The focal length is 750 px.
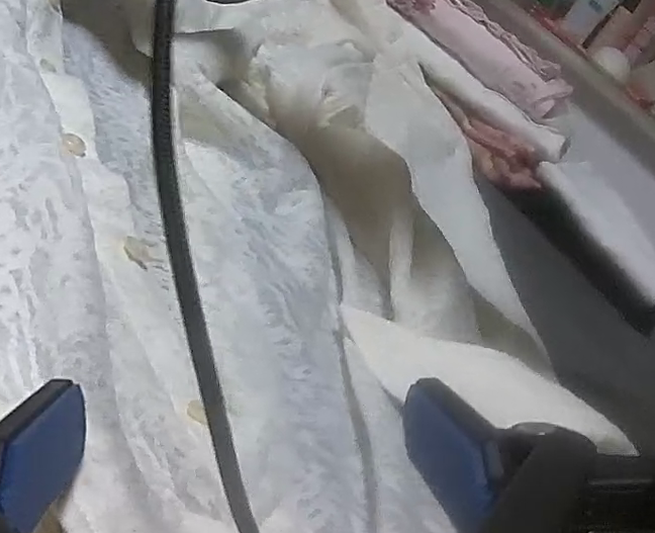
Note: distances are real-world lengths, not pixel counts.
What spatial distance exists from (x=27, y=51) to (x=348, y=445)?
8.89 inches

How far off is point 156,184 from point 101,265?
0.077m

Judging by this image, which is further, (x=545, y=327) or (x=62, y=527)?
(x=545, y=327)

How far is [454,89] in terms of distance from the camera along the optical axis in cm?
74.2

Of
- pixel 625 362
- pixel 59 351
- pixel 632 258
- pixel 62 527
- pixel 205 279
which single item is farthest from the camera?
pixel 632 258

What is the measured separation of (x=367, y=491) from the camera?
0.800 ft

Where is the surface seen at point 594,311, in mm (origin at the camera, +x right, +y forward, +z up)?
(233, 625, -41)

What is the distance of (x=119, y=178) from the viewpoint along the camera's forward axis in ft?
0.983

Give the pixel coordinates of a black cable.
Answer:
(177, 224)

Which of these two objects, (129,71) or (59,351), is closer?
(59,351)

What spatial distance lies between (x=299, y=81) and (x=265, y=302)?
207 mm

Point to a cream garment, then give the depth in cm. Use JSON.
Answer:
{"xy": [334, 80], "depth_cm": 48.8}

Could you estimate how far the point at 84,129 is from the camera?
1.025ft

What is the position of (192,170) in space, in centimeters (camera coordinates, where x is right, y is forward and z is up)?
(-6.1, 33.3, 4.3)

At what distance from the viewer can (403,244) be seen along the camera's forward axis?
0.367m

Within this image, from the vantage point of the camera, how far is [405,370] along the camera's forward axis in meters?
0.300

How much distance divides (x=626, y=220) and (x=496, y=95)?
19.8 centimetres

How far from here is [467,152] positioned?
67.3 centimetres

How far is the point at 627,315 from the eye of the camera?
684 mm
